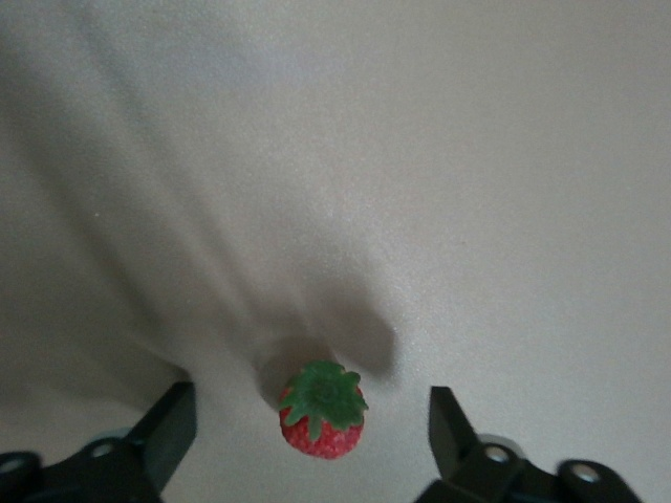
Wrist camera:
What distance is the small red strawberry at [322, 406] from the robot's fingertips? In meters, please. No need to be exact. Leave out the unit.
0.03

